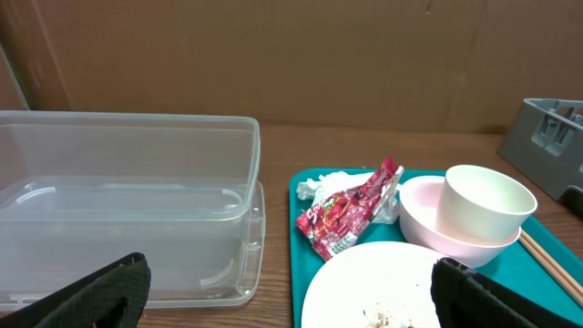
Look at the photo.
Q1. When shrinking the frame from the left edge only, which survives the crop longest, the white cup or the red wrapper?
A1. The white cup.

Q2. Suppose the red wrapper gets packed so it sits right over the white cup. In the photo, does the red wrapper move left or right?
A2. Right.

Q3. Looking at a transparency of this image from the side where it reads correctly, is the pink bowl located at (420, 192) to the right or left?
A3. Right.

